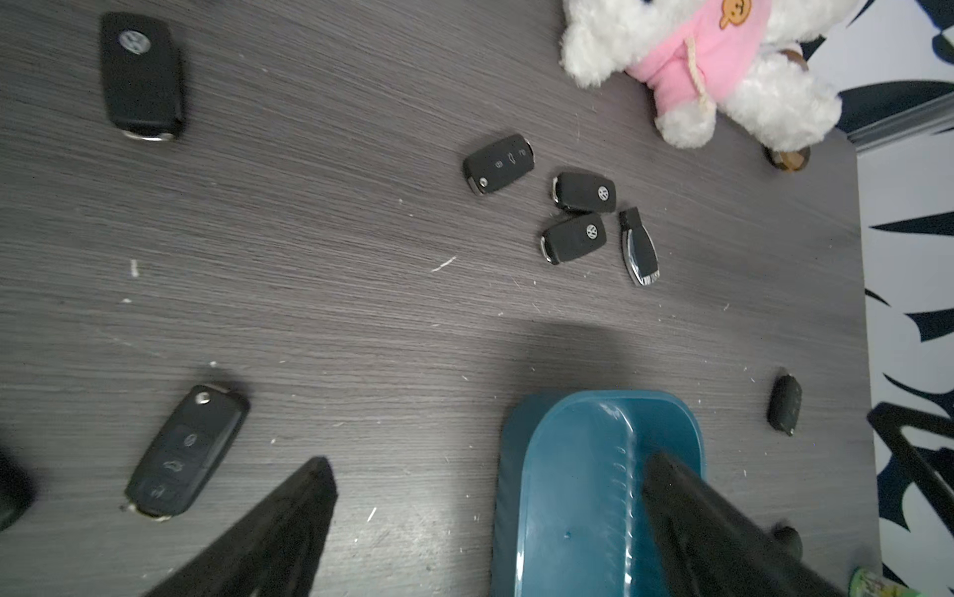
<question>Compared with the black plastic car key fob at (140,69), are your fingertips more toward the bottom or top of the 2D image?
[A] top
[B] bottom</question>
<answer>[B] bottom</answer>
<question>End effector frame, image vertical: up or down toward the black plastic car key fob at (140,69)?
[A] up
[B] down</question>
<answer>[A] up</answer>
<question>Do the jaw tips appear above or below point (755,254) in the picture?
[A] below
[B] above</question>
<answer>[A] below</answer>
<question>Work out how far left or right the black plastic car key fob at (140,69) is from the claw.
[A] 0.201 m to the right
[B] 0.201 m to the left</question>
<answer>[B] 0.201 m to the left</answer>
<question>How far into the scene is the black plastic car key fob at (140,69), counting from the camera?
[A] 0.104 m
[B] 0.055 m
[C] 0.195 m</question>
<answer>[C] 0.195 m</answer>
